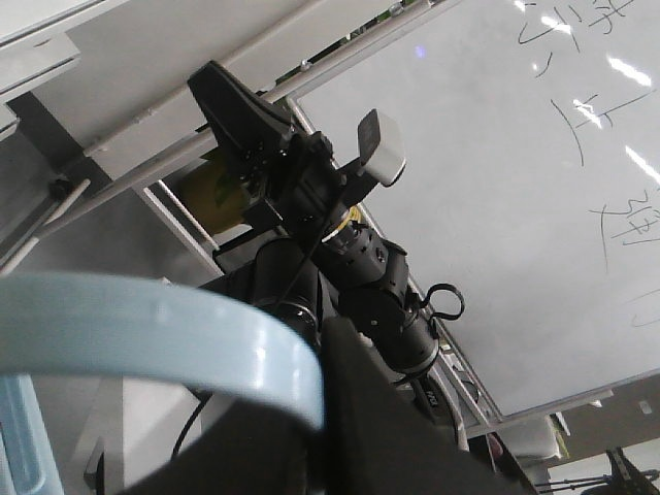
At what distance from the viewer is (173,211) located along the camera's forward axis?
1.274 meters

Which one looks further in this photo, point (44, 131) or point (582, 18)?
point (44, 131)

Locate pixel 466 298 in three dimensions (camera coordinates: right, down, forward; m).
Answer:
(0.375, 0.178, 1.283)

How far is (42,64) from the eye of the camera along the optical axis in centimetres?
104.2

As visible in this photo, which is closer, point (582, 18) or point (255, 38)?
point (582, 18)

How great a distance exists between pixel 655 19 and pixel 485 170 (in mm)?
395

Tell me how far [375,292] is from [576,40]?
0.778 m

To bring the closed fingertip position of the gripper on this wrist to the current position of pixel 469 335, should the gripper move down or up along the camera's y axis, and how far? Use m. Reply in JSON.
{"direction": "down", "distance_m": 0.254}

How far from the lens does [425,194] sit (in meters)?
1.133

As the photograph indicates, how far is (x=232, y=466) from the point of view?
0.206ft

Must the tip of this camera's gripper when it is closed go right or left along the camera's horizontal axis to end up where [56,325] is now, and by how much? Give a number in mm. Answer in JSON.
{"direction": "left", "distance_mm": 32}

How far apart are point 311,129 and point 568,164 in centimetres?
54.2

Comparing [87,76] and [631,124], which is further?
[87,76]

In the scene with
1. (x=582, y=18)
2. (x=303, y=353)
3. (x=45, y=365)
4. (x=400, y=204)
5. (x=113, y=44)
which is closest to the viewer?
(x=45, y=365)

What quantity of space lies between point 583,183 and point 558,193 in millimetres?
52

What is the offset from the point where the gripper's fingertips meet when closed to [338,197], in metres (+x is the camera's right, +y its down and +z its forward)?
(0.016, -0.053, 0.265)

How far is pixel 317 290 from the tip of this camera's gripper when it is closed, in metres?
0.302

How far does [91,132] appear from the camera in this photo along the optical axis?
5.029 ft

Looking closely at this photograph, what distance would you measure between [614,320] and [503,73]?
0.722 metres

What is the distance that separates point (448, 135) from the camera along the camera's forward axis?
41.57 inches

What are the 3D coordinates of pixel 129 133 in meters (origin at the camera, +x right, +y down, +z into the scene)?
(-0.557, -0.280, 1.513)

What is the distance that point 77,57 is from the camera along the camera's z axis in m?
1.163

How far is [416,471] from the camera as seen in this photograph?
6.2cm

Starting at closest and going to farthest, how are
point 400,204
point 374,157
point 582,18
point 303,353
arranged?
point 303,353 → point 374,157 → point 582,18 → point 400,204

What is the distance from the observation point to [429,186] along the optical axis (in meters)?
1.121

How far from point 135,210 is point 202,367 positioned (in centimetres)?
184.3

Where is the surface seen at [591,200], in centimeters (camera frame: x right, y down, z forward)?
(59.6, -6.0, 111.4)
